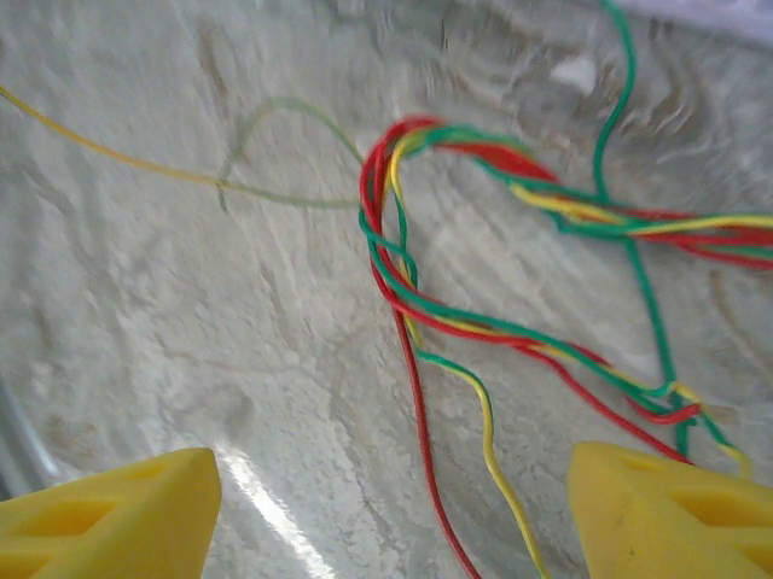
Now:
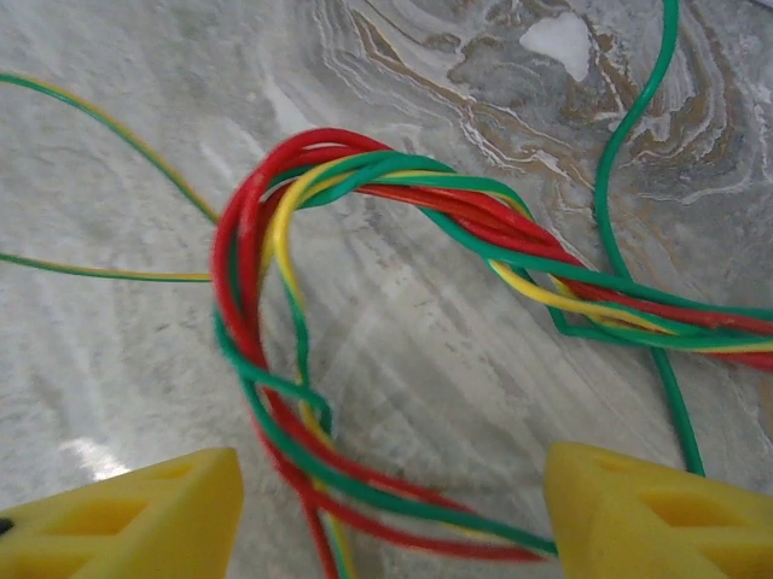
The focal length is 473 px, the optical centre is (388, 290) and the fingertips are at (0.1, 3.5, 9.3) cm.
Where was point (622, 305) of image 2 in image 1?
[593, 206]
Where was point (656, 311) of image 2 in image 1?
[615, 211]
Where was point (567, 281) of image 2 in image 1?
[558, 198]
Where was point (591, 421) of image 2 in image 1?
[584, 293]
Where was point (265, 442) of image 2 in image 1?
[375, 273]
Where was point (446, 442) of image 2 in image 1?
[488, 304]
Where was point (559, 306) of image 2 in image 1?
[554, 210]
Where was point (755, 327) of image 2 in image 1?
[678, 215]
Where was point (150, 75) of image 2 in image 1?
[331, 110]
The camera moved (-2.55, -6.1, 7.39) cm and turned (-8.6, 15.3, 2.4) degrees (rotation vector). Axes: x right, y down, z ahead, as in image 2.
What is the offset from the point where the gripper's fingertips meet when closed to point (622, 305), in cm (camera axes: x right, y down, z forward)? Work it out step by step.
In image 1: (593, 206)
Lens distortion: small
Without the rotation = (593, 206) rotated by (8.6, -15.3, -2.4) degrees = (455, 133)
Parallax in y = 133 - 305 = -172 px
Pixels from centre = 133 - 290 = -157 px
Depth = (focal length × move down - pixels from centre × move ahead) / parallax = (473 × (-6.1) - (-157) × 7.39) / (-172) = (-2885.3 - (-1160.23)) / (-172) = -1725.07 / (-172) = 10.0 cm
Right of the camera = (x - centre x) × depth / focal length = (622 - 388) × 10.0 / 473 = 4.9 cm
Down from the camera = (y - centre y) × depth / focal length = (305 - 290) × 10.0 / 473 = 0.3 cm
Offset = (right, down, depth) - fingertips = (4.9, 0.3, 10.0) - (0.1, 3.5, 9.3) = (4.8, -3.2, 0.7) cm
Between the fingers? no
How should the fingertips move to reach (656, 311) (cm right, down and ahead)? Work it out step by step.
In image 1: (615, 211)
Lens distortion: small
Without the rotation = (615, 211) rotated by (8.6, -15.3, -2.4) degrees = (475, 139)
Parallax in x = 475 - 656 = -181 px
Pixels from centre = 475 - 388 = 87 px
Depth = (focal length × move right - pixels from centre × move ahead) / parallax = (473 × (-2.55) - 87 × 7.39) / (-181) = (-1206.15 - 642.93) / (-181) = -1849.08 / (-181) = 10.2 cm
Right of the camera = (x - centre x) × depth / focal length = (656 - 388) × 10.2 / 473 = 5.8 cm
Down from the camera = (y - centre y) × depth / focal length = (311 - 290) × 10.2 / 473 = 0.5 cm
Offset = (right, down, depth) - fingertips = (5.8, 0.5, 10.2) - (0.1, 3.5, 9.3) = (5.7, -3.0, 0.9) cm
Between the fingers? no
